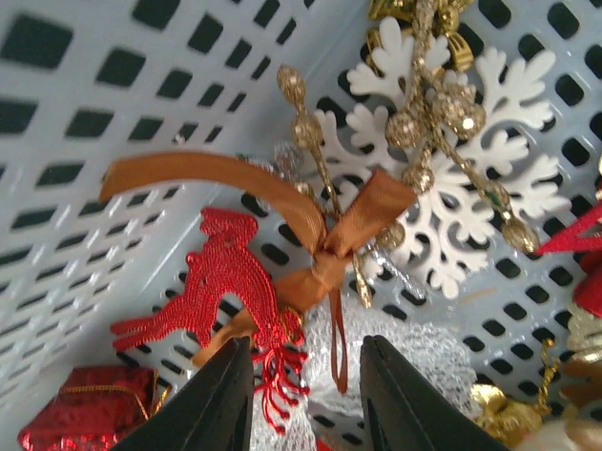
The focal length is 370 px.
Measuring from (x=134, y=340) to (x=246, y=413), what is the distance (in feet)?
0.22

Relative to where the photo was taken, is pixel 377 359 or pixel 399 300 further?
pixel 399 300

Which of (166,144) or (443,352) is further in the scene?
(443,352)

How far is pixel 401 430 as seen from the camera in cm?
6.2

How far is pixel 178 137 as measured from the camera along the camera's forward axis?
0.271ft

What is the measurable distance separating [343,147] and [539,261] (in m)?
0.07

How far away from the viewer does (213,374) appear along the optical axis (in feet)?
0.23

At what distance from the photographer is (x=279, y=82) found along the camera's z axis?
3.42 inches

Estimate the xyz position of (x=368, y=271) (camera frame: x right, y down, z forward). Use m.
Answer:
(0.022, 0.015, 0.122)

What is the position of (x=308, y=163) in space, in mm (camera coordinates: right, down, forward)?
(2, -18, 109)

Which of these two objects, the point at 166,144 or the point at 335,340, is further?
the point at 335,340

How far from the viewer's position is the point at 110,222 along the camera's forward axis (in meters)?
0.09

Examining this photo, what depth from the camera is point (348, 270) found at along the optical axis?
0.12 m

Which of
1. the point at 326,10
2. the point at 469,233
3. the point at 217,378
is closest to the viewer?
the point at 217,378

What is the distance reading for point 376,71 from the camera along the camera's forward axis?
0.10m

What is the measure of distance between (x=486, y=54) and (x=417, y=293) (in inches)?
2.81

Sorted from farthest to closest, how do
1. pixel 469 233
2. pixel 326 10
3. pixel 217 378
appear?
pixel 469 233, pixel 326 10, pixel 217 378

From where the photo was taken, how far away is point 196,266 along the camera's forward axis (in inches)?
4.92

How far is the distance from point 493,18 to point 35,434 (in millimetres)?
183

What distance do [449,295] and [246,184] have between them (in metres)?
0.08

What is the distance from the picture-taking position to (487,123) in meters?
0.10

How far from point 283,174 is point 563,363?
0.12m

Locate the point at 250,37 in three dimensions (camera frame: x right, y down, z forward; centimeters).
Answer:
(-1.0, -3.8, 7.6)
